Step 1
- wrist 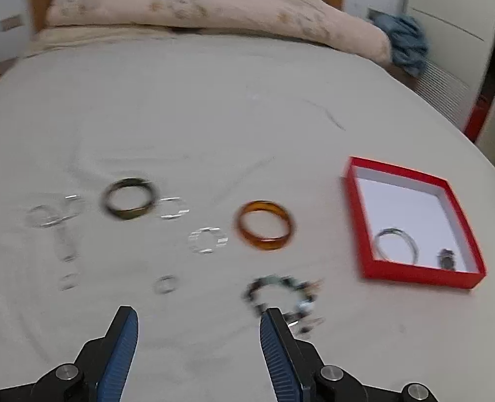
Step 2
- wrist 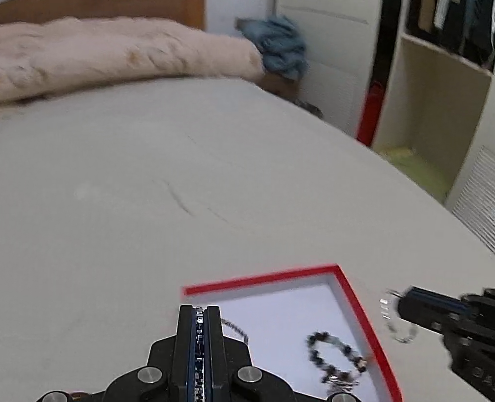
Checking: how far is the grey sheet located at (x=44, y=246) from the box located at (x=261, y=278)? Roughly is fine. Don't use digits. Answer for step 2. Thirty-four centimetres
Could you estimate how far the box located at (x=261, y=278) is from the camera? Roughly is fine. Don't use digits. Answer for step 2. Thirty-six centimetres
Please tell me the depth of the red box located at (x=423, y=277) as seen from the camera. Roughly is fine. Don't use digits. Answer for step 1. Thirty-three centimetres
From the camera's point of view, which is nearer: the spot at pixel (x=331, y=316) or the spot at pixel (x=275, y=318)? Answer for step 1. The spot at pixel (x=275, y=318)
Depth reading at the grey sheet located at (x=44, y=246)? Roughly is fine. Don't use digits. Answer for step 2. Forty centimetres
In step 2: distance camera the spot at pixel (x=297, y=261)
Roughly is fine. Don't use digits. Forty-four centimetres
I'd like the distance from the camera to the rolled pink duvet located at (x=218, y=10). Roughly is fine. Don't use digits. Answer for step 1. One hundred thirteen centimetres
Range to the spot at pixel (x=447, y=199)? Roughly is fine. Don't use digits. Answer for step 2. One hundred six centimetres
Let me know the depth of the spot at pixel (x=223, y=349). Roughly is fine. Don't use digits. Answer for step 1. Twenty-six centimetres
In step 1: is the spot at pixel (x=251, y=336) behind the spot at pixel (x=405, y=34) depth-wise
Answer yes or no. No
